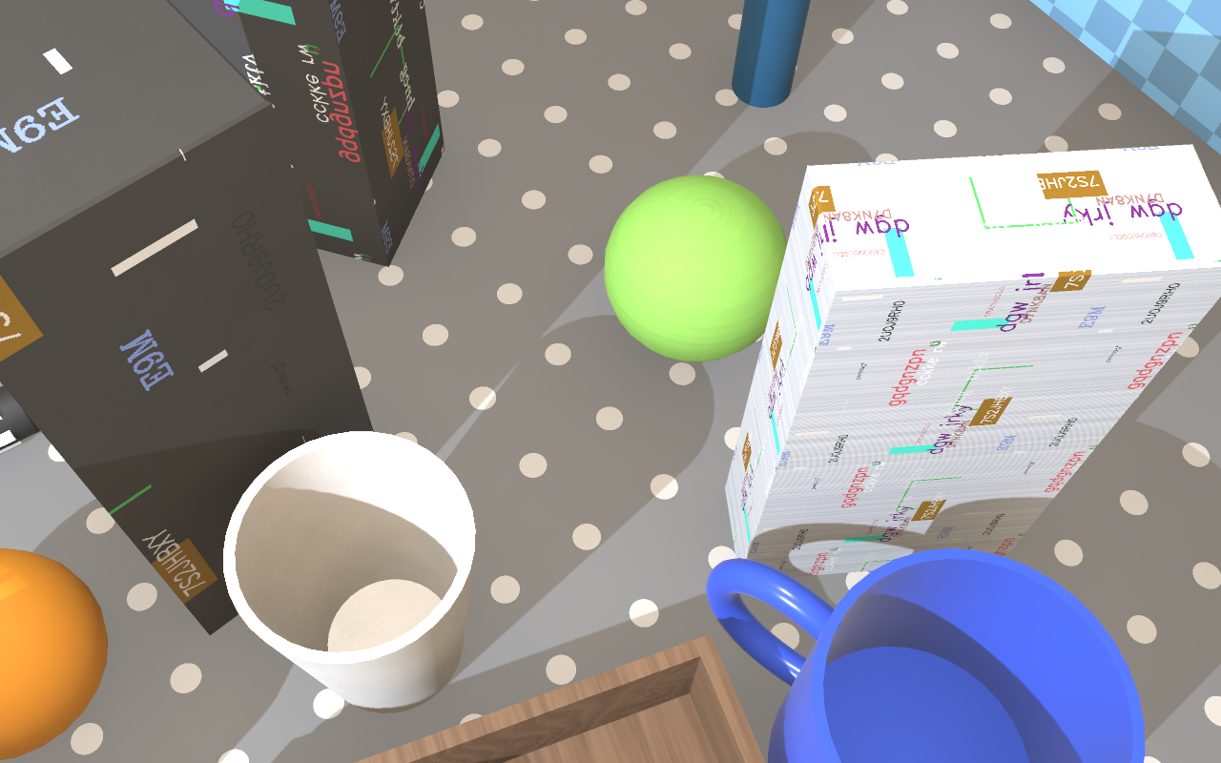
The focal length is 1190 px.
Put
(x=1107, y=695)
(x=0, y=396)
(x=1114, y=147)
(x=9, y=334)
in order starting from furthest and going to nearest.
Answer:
(x=1114, y=147)
(x=0, y=396)
(x=1107, y=695)
(x=9, y=334)

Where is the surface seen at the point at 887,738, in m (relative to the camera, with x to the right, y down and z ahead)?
(0.087, 0.112, 0.373)

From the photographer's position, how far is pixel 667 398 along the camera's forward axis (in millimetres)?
437

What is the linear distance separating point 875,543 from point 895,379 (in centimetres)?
10.8

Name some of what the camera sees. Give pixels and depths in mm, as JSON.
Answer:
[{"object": "cup", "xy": [357, 566], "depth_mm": 382}, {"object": "ball", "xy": [694, 267], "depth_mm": 393}]

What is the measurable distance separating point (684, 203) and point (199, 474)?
179 millimetres

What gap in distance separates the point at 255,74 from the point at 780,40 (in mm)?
209

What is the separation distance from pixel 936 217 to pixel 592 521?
0.188 metres

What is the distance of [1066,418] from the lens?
0.316m

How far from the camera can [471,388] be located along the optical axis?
43.7 cm

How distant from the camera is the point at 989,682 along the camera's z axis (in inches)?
14.87

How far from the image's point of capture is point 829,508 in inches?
13.95

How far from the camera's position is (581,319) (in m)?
0.454

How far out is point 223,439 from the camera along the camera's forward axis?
31.6 cm

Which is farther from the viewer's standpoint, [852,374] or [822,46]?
[822,46]

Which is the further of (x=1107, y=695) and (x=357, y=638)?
(x=357, y=638)

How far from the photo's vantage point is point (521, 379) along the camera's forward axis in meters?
0.440

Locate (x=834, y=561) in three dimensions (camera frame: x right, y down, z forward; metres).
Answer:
(0.074, 0.059, 0.393)
